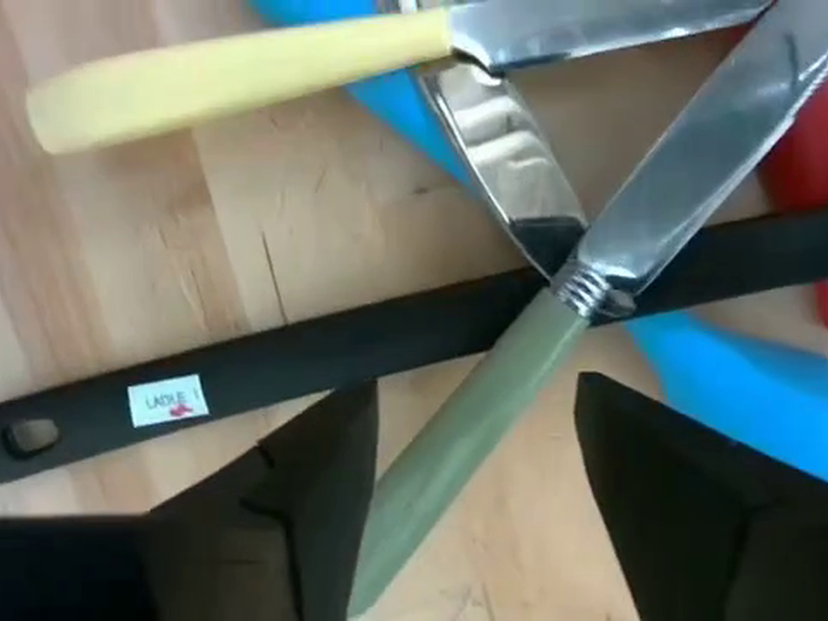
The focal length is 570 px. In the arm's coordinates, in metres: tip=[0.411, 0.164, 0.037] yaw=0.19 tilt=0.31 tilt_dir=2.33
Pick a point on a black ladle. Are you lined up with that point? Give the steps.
Black ladle: at (406, 354)
Going straight down, the gripper lands at: (496, 384)
Offset right in the picture ≈ -0.025 m
Offset up in the picture ≈ 0.003 m
Picture right, in the arm's axes = (cos(yaw), sin(yaw)) = (cos(0.19), sin(0.19)) = (0.982, 0.189)
Picture up, in the arm's axes = (-sin(yaw), cos(yaw)) = (-0.189, 0.982)
Move = offset right × picture right + offset up × picture up = -0.025 × (0.982, 0.189) + 0.003 × (-0.189, 0.982) = (-0.025, -0.002) m
Target = tip + move = (0.411, 0.164) + (-0.025, -0.002) = (0.386, 0.162) m
Distance to move = √((-0.025)² + (-0.002)²) = 0.025 m
Lined up (within 0.02 m)? 0.025 ≥ 0.02, so no
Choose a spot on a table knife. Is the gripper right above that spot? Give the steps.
Table knife: at (475, 442)
Going straight down, the gripper lands at: (496, 384)
Offset right in the picture ≈ -0.004 m
Offset up in the picture ≈ -0.012 m
Picture right, in the arm's axes = (cos(yaw), sin(yaw)) = (cos(0.19), sin(0.19)) = (0.982, 0.189)
Picture up, in the arm's axes = (-sin(yaw), cos(yaw)) = (-0.189, 0.982)
Move = offset right × picture right + offset up × picture up = -0.004 × (0.982, 0.189) + (-0.012) × (-0.189, 0.982) = (-0.002, -0.013) m
Target = tip + move = (0.411, 0.164) + (-0.002, -0.013) = (0.409, 0.151) m
Distance to move = √((-0.002)² + (-0.013)²) = 0.013 m
Lined up (within 0.02 m)? 0.013 < 0.02, so yes
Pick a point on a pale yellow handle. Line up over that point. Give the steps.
Pale yellow handle: at (233, 78)
Going straight down, the gripper lands at: (496, 384)
Offset right in the picture ≈ -0.059 m
Offset up in the picture ≈ 0.068 m
Picture right, in the arm's axes = (cos(yaw), sin(yaw)) = (cos(0.19), sin(0.19)) = (0.982, 0.189)
Picture up, in the arm's axes = (-sin(yaw), cos(yaw)) = (-0.189, 0.982)
Move = offset right × picture right + offset up × picture up = -0.059 × (0.982, 0.189) + 0.068 × (-0.189, 0.982) = (-0.071, 0.056) m
Target = tip + move = (0.411, 0.164) + (-0.071, 0.056) = (0.340, 0.220) m
Distance to move = √((-0.071)² + 0.056²) = 0.090 m
Lined up before the move (within 0.02 m)? 0.090 ≥ 0.02, so no
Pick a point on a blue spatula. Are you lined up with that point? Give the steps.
Blue spatula: at (787, 387)
Going straight down, the gripper lands at: (496, 384)
Offset right in the picture ≈ 0.072 m
Offset up in the picture ≈ -0.005 m
Picture right, in the arm's axes = (cos(yaw), sin(yaw)) = (cos(0.19), sin(0.19)) = (0.982, 0.189)
Picture up, in the arm's axes = (-sin(yaw), cos(yaw)) = (-0.189, 0.982)
Move = offset right × picture right + offset up × picture up = 0.072 × (0.982, 0.189) + (-0.005) × (-0.189, 0.982) = (0.072, 0.009) m
Target = tip + move = (0.411, 0.164) + (0.072, 0.009) = (0.483, 0.173) m
Distance to move = √(0.072² + 0.009²) = 0.073 m
Lined up (within 0.02 m)? 0.073 ≥ 0.02, so no
